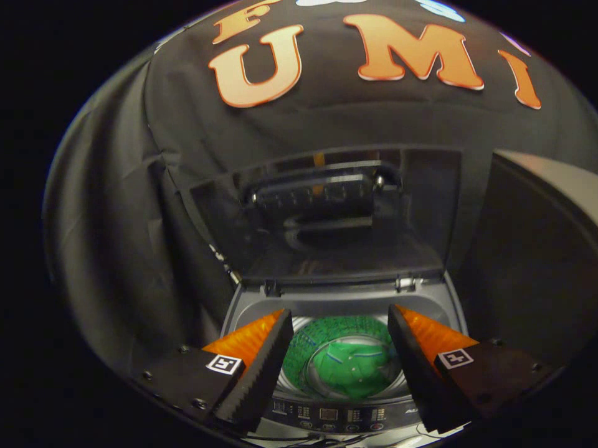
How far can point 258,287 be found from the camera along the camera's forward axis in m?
0.345

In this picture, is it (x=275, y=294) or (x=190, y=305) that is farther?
(x=190, y=305)

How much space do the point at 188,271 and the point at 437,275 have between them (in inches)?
32.86

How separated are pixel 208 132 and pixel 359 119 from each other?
1.584 ft

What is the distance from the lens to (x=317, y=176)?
21.1 centimetres

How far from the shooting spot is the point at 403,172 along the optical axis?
7.43 inches

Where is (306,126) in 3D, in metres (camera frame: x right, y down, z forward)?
(0.007, -0.303, 0.494)

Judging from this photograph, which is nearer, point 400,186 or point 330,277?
point 400,186

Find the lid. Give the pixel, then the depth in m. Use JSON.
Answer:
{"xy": [332, 218], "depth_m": 0.236}

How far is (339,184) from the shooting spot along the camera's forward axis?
0.685ft

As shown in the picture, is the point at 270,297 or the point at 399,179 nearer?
the point at 399,179

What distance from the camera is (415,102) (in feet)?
1.209

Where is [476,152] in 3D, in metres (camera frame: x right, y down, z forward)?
(0.492, -0.253, 0.383)

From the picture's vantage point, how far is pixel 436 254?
9.05 inches

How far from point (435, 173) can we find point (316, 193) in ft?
0.442

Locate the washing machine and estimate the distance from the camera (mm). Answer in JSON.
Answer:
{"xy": [338, 305], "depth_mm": 287}

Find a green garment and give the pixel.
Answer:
(348, 374)

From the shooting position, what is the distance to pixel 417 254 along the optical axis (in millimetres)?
238

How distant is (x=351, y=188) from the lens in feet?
0.685

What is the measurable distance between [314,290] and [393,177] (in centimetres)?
22.6
